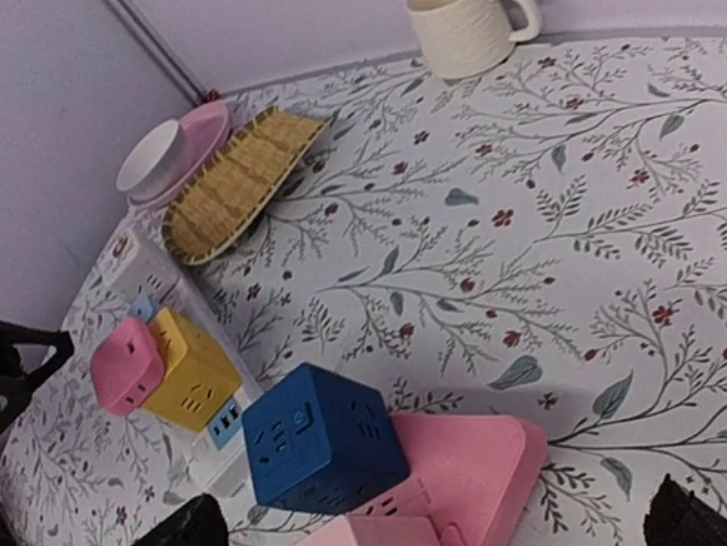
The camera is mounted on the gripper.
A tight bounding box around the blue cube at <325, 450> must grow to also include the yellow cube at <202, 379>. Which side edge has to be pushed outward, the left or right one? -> Left
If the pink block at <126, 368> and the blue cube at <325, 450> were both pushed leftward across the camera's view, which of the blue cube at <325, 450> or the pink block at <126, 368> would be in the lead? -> The pink block
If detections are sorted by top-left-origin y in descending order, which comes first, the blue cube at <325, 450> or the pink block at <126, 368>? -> The blue cube
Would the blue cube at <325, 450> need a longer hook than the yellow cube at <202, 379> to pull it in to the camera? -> No
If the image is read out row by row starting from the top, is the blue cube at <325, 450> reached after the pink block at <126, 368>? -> Yes
